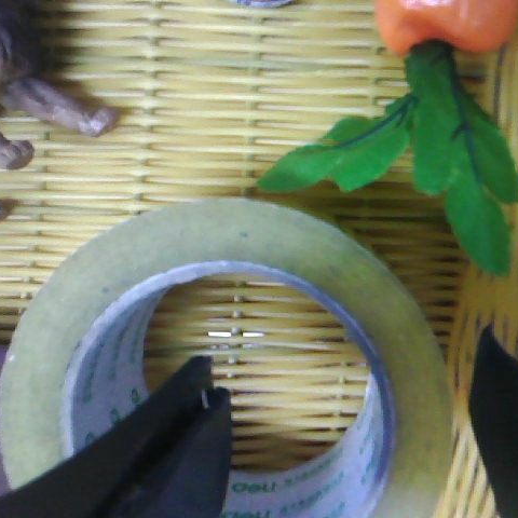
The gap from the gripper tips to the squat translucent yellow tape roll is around 6.9 centimeters.
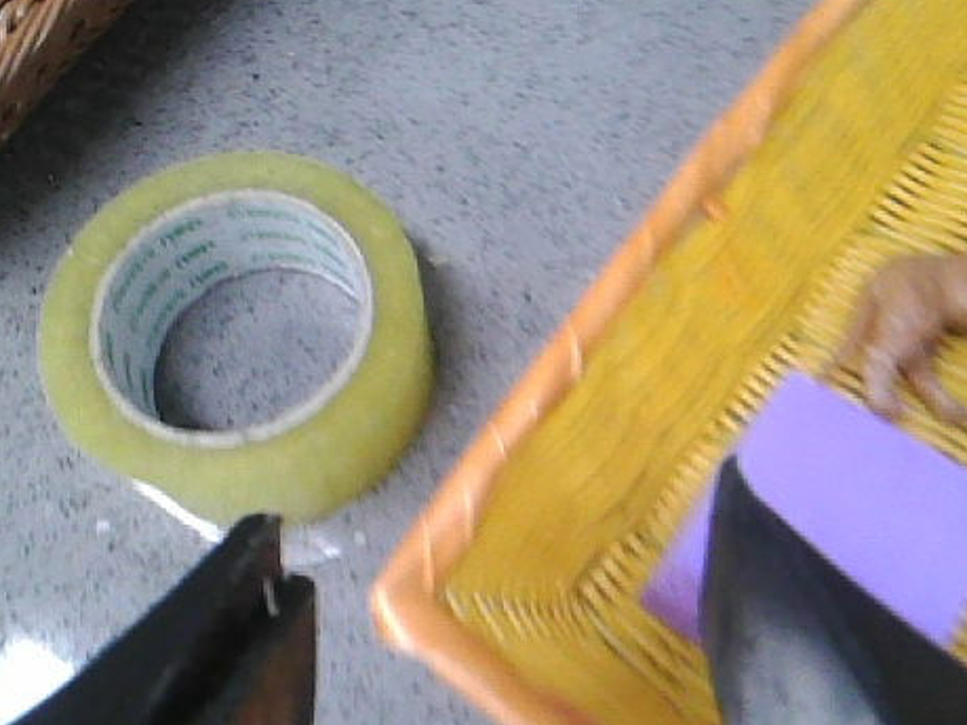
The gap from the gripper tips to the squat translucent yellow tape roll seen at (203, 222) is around 23.4 centimeters.
